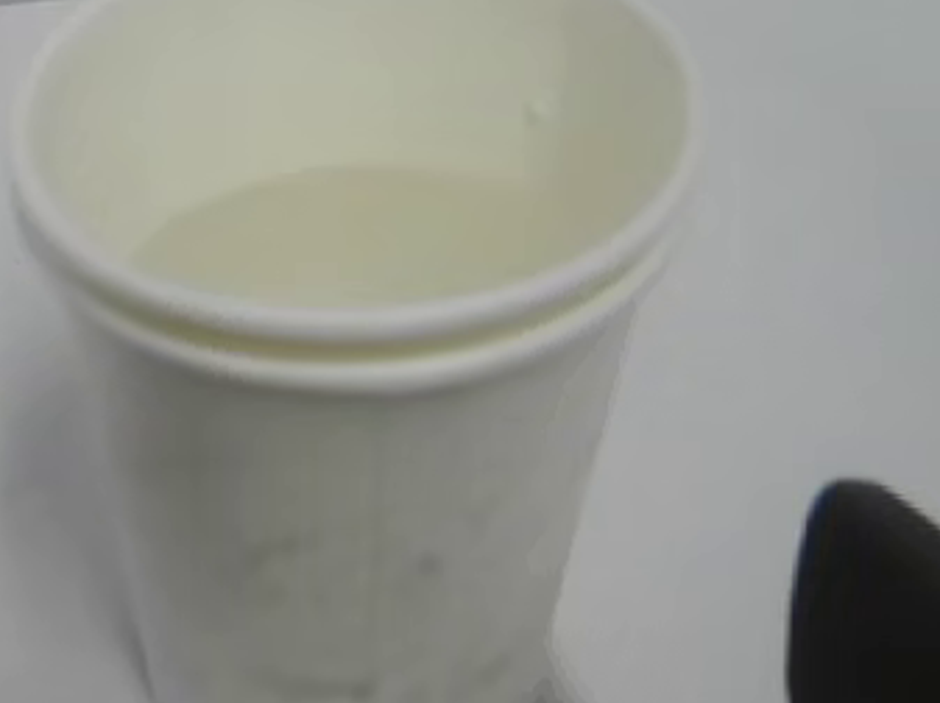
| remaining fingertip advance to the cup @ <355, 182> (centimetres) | 7.1 |
